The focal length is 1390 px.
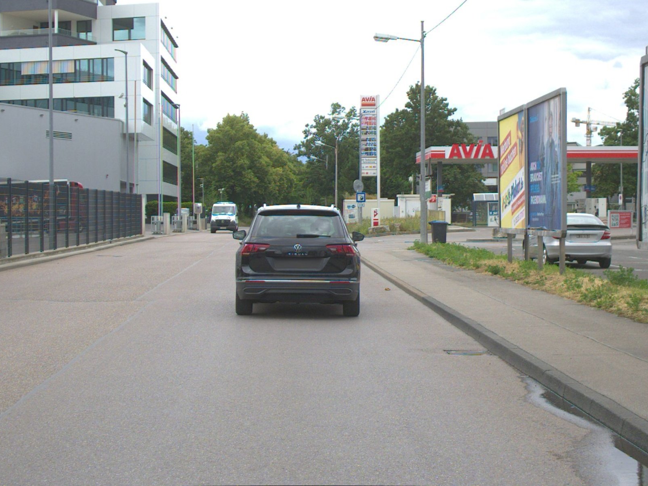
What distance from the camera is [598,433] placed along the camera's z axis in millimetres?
9845

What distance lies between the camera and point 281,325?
18.6m

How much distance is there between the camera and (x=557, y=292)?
77.3ft

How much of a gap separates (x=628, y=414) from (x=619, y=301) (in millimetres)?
10058

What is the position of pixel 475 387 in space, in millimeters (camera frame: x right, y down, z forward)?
(1347, 1284, 12398)

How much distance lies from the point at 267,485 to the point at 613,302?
42.7 feet

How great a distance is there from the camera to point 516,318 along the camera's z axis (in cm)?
1854

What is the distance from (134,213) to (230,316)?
4360 centimetres

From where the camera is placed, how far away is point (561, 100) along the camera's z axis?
2721cm

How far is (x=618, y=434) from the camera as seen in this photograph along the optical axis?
9896 mm

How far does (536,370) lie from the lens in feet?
44.2

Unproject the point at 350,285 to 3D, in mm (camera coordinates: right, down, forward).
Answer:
(362, 580, 18994)

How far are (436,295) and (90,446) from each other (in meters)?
15.2

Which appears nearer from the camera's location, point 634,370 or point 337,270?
point 634,370

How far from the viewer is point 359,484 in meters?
7.87

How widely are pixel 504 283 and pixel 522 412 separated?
52.3 ft

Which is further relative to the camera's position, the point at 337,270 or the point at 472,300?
the point at 472,300

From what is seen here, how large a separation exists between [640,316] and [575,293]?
441cm

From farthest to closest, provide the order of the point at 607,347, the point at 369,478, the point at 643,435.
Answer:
the point at 607,347, the point at 643,435, the point at 369,478

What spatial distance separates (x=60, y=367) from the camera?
13.3m

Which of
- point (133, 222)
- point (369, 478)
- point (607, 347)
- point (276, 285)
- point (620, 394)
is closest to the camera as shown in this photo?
point (369, 478)

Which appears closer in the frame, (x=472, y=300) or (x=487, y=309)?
(x=487, y=309)

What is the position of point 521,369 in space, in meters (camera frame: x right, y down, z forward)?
(1.97, 1.25, 13.89)
